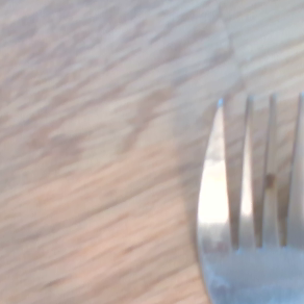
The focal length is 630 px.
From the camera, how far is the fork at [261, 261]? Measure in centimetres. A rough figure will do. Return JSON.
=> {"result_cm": 14}
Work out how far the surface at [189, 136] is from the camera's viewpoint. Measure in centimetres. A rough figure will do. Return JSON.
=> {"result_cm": 14}
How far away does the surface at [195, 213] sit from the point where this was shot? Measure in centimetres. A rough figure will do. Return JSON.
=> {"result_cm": 14}
